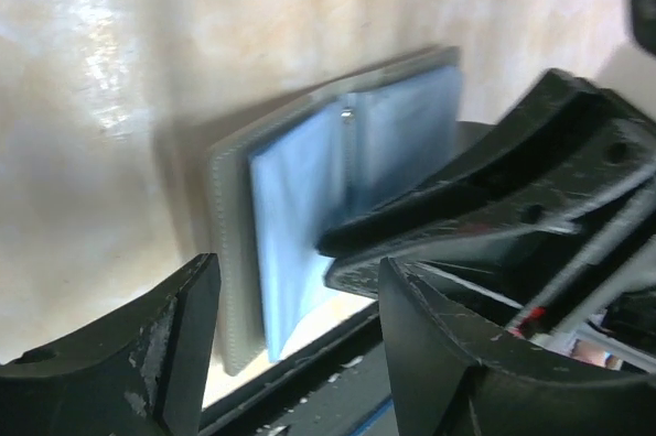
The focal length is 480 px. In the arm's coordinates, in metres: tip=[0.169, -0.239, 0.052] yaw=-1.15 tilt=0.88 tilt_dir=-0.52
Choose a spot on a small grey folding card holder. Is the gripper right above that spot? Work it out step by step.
Small grey folding card holder: at (386, 115)
Where the gripper would land: (220, 230)
Offset right in the picture: about 0.078 m
Offset up in the picture: about 0.034 m
Picture right, in the arm's axes = (cos(yaw), sin(yaw)) = (cos(-1.15), sin(-1.15)) = (0.408, -0.913)
Picture up, in the arm's axes = (-sin(yaw), cos(yaw)) = (0.913, 0.408)
Move = offset right * picture right + offset up * picture up = 0.078 * (0.408, -0.913) + 0.034 * (0.913, 0.408) = (0.063, -0.057) m
Goal = tip + move = (0.169, -0.239) + (0.063, -0.057) = (0.232, -0.296) m
Length of the move = sqrt(0.063^2 + (-0.057)^2) = 0.085 m
Lined up (within 0.02 m)? 0.085 >= 0.02, so no
